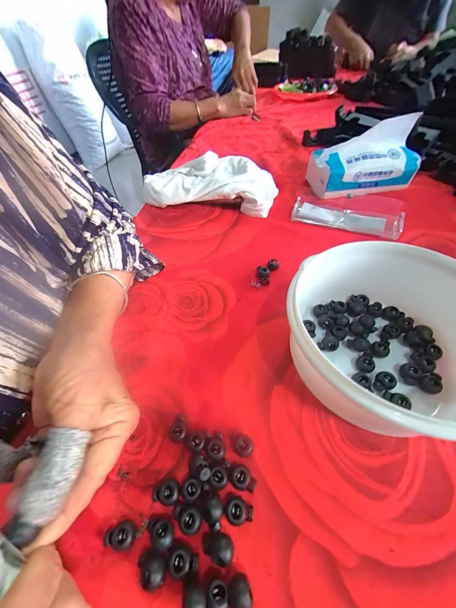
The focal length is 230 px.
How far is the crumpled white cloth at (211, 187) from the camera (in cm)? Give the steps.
Edges: (144, 176), (278, 190)
Actual size ≈ 24.2 cm
Size in pixels = √((278 − 144)² + (190 − 176)²) = 135 px
Depth = focal length × actual size ÷ size in pixels = 230 × 24.2 ÷ 135 = 41.2 cm
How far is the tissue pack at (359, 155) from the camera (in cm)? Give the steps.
Edges: (307, 182), (420, 157)
Actual size ≈ 20.1 cm
Size in pixels = √((420 − 307)² + (182 − 157)²) = 116 px
Depth = focal length × actual size ÷ size in pixels = 230 × 20.1 ÷ 116 = 39.9 cm
